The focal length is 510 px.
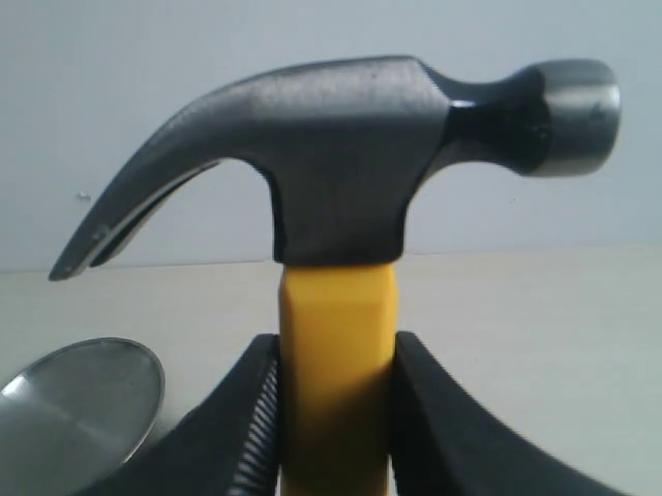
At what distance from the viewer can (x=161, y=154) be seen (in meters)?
0.090

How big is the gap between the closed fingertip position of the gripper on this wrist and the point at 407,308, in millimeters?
520

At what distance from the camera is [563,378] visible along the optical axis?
1.688 feet

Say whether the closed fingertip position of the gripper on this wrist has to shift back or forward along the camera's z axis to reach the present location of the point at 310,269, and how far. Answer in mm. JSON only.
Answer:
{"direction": "back", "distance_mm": 24}

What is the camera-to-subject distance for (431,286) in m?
0.653

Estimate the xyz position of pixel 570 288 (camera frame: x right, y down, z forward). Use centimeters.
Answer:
(28.7, 7.2, 61.3)

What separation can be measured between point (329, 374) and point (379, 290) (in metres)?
0.019

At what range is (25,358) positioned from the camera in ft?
2.174

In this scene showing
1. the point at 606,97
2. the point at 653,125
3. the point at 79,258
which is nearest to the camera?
the point at 606,97

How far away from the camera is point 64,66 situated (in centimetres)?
60.1

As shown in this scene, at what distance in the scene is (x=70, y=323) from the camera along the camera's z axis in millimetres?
705

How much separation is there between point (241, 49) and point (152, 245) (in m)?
0.335

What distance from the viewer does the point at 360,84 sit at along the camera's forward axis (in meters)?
0.084

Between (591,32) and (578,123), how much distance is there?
20.49 inches

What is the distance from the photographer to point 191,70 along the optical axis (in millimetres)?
586

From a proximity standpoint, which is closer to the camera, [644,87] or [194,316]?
[644,87]

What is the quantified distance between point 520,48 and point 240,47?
11.72 inches

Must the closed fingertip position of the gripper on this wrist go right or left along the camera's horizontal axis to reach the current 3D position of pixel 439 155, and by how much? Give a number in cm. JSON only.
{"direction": "right", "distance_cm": 1.7}

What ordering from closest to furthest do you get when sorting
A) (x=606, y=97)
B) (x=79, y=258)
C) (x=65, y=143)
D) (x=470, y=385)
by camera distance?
(x=606, y=97) < (x=79, y=258) < (x=470, y=385) < (x=65, y=143)

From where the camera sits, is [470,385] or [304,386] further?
[470,385]

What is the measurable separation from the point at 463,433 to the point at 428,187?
1.910 feet

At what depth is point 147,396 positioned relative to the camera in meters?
0.570

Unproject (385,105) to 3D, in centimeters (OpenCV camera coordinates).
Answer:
(0.9, -2.0, 8.4)

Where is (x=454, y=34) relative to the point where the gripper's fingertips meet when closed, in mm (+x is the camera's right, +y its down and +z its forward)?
(127, -234, 410)

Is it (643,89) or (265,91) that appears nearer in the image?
(265,91)

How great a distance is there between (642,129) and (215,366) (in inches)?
21.76

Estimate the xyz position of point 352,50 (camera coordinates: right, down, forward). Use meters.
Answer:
(0.024, -0.192, 0.551)
